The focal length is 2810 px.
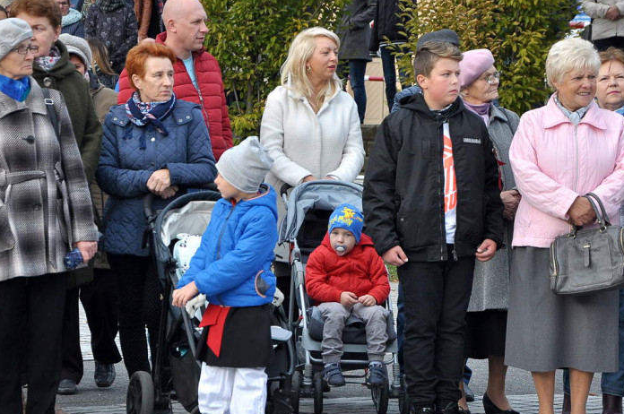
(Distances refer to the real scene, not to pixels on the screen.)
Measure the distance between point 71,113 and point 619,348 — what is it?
11.4ft

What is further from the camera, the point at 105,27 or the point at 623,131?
the point at 105,27

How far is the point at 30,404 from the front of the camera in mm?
14568

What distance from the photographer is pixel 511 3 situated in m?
29.0

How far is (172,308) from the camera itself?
594 inches

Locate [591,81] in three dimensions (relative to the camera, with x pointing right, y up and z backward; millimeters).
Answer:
(1477, 661, -14869)

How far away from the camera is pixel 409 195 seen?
48.7ft

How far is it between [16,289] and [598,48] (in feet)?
63.4

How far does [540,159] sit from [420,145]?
64cm

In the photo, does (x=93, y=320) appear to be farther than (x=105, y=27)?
No

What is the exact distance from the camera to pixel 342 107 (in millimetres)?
17892

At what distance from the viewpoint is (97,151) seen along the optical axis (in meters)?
16.1

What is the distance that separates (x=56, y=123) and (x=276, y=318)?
5.89ft

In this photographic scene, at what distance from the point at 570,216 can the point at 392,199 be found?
3.20ft

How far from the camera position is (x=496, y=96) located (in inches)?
647

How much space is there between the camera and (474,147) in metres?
15.0

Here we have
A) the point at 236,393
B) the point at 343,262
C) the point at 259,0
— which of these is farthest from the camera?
the point at 259,0

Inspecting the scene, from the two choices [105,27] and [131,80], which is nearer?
[131,80]

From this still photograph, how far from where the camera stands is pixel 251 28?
2948cm

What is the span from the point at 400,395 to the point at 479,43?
1351cm

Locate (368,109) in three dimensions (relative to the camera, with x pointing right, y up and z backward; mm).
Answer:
(776, 1346, -38938)

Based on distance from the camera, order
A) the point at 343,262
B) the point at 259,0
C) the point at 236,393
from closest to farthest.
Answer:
the point at 236,393, the point at 343,262, the point at 259,0

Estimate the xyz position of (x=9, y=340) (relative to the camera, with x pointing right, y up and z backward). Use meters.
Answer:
(-1.56, -0.69, -14.50)
